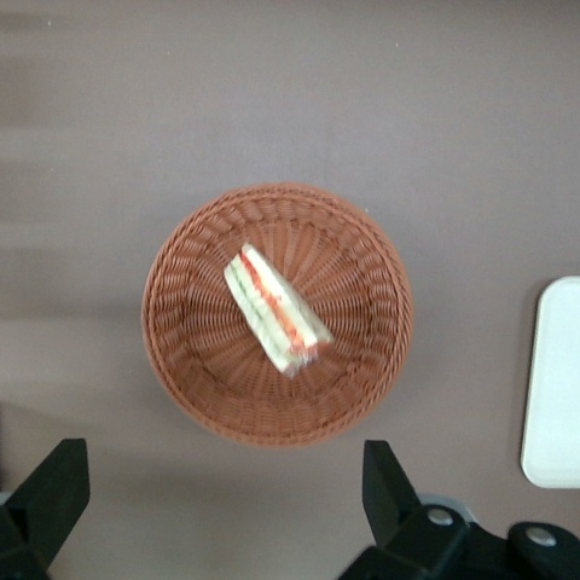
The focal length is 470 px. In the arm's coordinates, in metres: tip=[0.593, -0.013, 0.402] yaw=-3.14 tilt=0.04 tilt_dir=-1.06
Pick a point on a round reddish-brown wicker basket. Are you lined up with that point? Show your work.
Round reddish-brown wicker basket: pixel (326, 247)
Where the gripper would land: (256, 308)
Gap right in the image ≈ 0.078 m
Gap up in the image ≈ 0.059 m
Image right, in the arm's axes = (cos(yaw), sin(yaw)) = (cos(-3.14), sin(-3.14)) = (-1.000, -0.002)
Image up, in the arm's axes = (-sin(yaw), cos(yaw)) = (0.002, -1.000)
Move = gap right × image right + gap up × image up = 0.078 × (-1.000, -0.002) + 0.059 × (0.002, -1.000) = (-0.078, -0.059) m
Target = tip + move = (0.593, -0.013) + (-0.078, -0.059) = (0.515, -0.072) m
Distance to move = √((-0.078)² + (-0.059)²) = 0.098 m
Lined up (within 0.02 m)? 0.098 ≥ 0.02, so no
